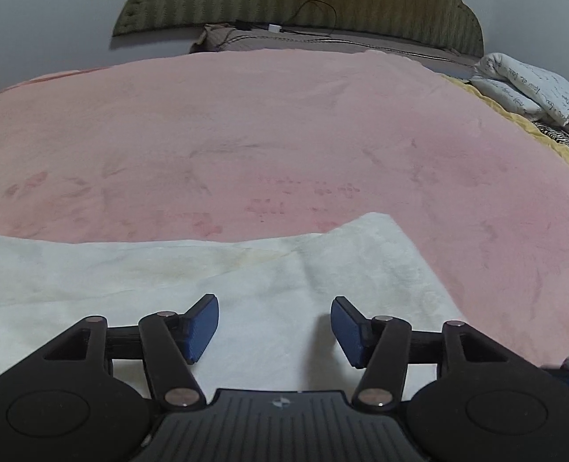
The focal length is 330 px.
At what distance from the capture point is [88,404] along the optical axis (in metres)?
0.053

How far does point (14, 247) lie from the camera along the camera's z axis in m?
0.155

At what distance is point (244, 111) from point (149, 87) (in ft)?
0.580

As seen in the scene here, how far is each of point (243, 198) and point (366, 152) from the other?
0.153 m

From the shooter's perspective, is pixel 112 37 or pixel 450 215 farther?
pixel 112 37

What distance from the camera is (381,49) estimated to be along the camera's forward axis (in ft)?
4.333

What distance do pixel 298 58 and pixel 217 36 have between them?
671 millimetres

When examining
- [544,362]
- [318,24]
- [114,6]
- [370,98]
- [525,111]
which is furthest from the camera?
[318,24]

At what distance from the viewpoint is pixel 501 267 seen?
0.223 meters

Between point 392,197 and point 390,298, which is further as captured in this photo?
point 392,197

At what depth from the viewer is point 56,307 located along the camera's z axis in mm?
140

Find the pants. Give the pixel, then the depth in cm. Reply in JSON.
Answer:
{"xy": [107, 282], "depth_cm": 15.9}

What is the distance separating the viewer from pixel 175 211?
239 millimetres

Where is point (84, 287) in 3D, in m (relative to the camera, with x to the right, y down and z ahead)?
(-0.108, 0.031, 0.154)

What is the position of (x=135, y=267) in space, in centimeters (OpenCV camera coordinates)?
(-8.2, 2.0, 16.9)

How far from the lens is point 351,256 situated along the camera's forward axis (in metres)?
0.193

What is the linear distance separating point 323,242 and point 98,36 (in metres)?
1.490

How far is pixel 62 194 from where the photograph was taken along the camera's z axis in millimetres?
238
